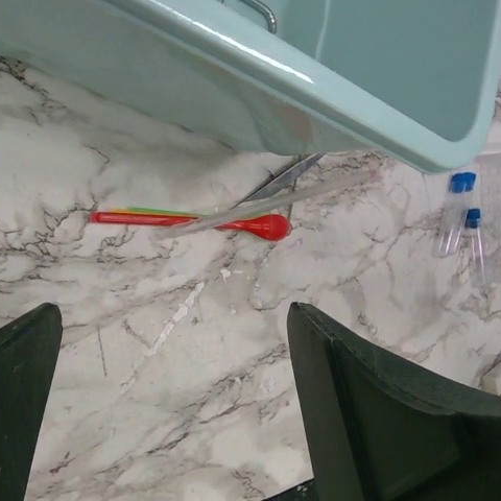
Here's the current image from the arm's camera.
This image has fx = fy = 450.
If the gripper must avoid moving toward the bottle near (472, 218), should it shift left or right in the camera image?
left
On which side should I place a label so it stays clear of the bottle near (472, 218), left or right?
left
